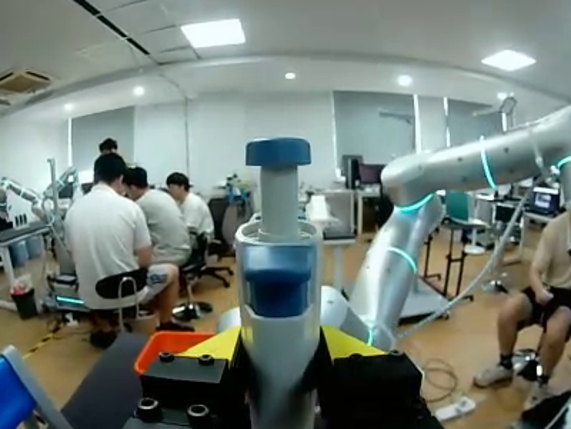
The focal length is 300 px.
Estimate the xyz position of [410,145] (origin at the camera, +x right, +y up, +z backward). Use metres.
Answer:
(2.436, 1.346, -5.459)

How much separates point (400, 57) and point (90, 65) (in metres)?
3.991

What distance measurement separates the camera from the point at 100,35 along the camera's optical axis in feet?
7.094

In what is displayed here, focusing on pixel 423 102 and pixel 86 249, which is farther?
pixel 423 102

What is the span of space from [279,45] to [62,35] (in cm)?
244.5

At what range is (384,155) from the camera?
17.914ft

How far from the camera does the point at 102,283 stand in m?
1.286

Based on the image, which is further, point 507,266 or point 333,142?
point 333,142

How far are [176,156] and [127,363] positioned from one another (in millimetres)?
5024

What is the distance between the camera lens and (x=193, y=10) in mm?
2140

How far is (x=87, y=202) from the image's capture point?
136.5 centimetres

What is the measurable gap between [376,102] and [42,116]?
6.247 meters

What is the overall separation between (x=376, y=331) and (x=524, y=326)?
4.620 feet

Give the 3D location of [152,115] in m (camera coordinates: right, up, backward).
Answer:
(-2.461, 1.843, -5.021)

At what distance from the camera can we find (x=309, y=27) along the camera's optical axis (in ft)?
8.966

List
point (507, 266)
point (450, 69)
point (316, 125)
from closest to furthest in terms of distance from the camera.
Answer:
point (507, 266) → point (450, 69) → point (316, 125)

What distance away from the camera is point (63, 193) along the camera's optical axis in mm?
3109

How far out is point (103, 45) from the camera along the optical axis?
2399 mm

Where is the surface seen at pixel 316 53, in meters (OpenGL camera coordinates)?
(0.399, 2.043, -3.467)

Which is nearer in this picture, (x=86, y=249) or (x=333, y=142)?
(x=86, y=249)

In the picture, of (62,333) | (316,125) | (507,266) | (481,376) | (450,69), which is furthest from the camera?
(316,125)

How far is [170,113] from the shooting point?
16.511 ft

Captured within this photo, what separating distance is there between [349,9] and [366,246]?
3144 millimetres
